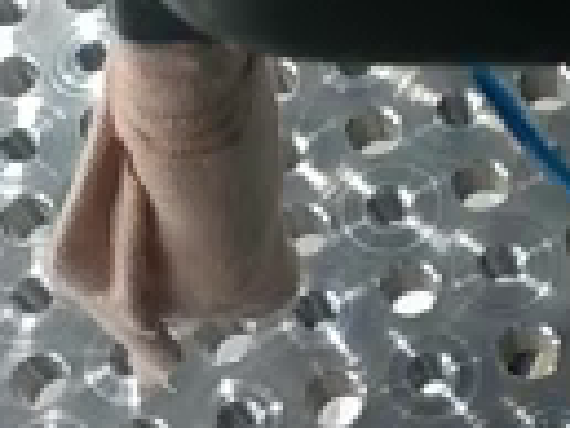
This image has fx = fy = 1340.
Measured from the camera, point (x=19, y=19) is 0.24 meters away.
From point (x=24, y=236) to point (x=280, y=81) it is 0.05 meters.
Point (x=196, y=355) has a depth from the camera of 0.20 meters.
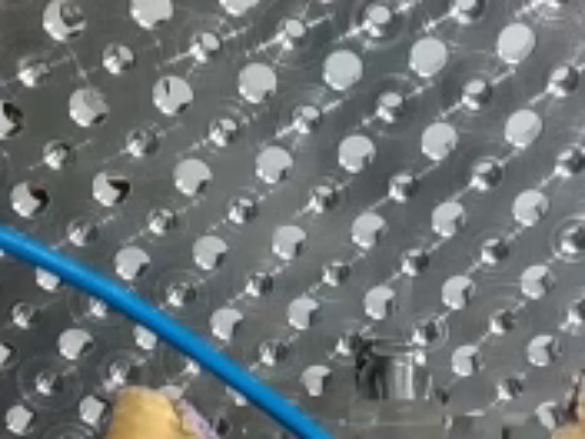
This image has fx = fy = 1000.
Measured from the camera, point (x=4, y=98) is 0.24 meters away.
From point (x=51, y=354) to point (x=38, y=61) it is 0.08 meters.
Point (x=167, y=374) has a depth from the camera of 0.26 meters.
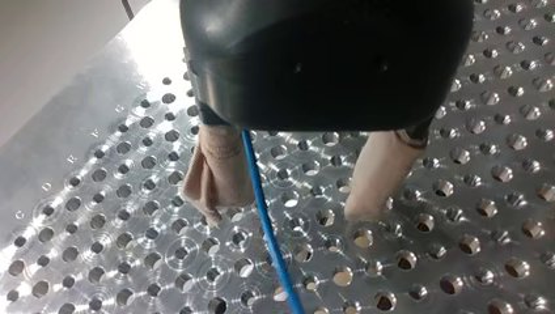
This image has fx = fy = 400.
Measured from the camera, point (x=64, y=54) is 0.30 meters away.
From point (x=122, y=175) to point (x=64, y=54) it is 0.15 meters.
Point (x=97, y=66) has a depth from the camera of 0.26 meters.
